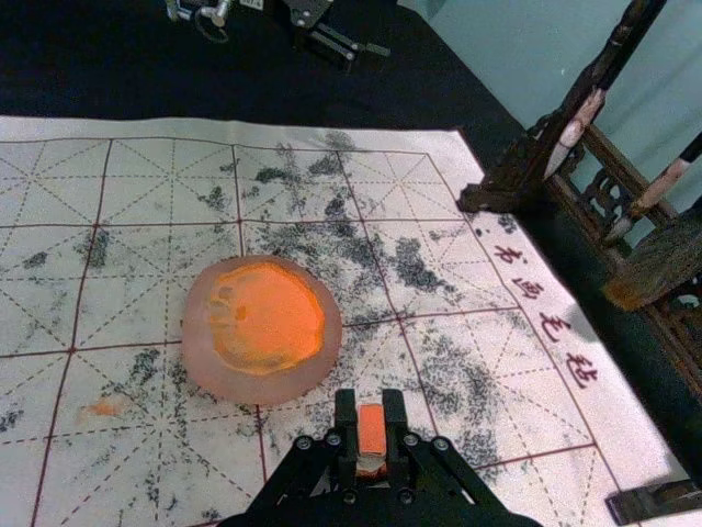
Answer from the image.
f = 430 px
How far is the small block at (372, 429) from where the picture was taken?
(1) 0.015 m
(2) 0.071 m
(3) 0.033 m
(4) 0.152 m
4
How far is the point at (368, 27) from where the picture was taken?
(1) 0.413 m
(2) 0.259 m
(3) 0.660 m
3
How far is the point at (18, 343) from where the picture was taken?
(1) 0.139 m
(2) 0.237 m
2
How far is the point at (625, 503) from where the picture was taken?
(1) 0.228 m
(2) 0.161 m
1
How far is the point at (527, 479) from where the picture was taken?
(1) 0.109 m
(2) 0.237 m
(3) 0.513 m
2
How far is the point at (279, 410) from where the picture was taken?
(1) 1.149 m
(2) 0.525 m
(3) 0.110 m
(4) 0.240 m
4
